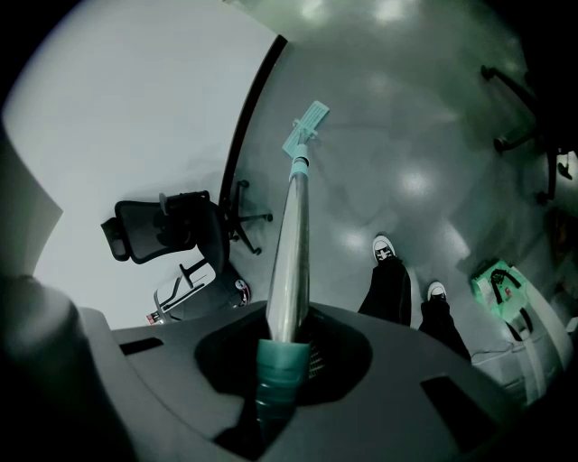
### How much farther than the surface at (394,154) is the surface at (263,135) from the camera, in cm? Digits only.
40.0

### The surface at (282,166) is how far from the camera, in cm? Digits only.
88.4

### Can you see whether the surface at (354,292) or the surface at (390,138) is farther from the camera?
surface at (354,292)

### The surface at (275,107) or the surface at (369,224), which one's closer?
surface at (369,224)

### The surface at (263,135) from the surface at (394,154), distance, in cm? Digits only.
87.9

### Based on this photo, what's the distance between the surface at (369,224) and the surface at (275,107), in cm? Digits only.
100.4

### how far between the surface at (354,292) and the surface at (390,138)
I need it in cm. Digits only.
91.3

